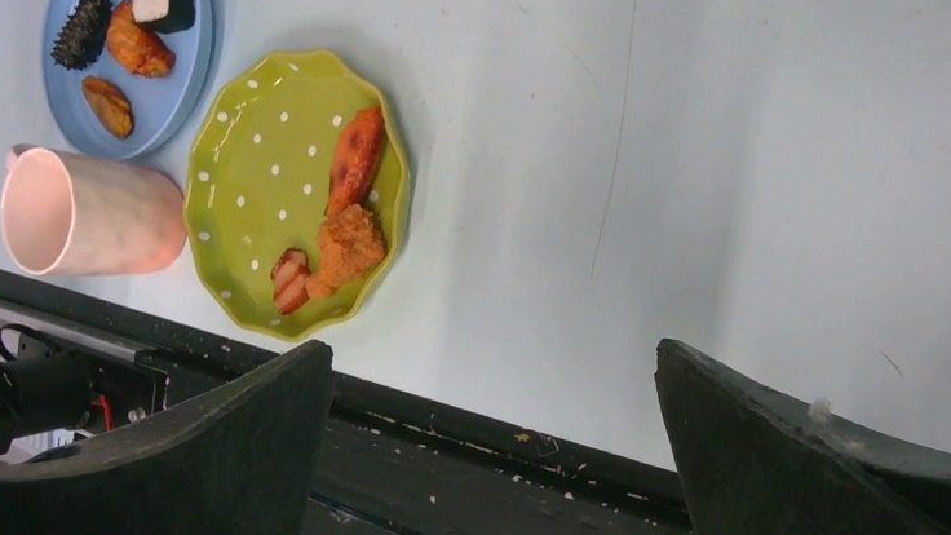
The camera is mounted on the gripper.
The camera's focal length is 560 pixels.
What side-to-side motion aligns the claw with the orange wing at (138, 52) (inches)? 10.9 in to the left.
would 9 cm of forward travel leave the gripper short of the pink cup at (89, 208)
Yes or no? Yes.
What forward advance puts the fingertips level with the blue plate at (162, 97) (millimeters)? 321 mm.
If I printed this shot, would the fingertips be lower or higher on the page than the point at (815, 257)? Lower.
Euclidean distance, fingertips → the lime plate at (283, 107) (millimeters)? 319 mm.
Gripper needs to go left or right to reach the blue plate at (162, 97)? Left.
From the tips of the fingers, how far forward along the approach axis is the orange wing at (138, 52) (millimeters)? 331 mm.
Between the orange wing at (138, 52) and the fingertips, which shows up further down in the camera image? The fingertips.
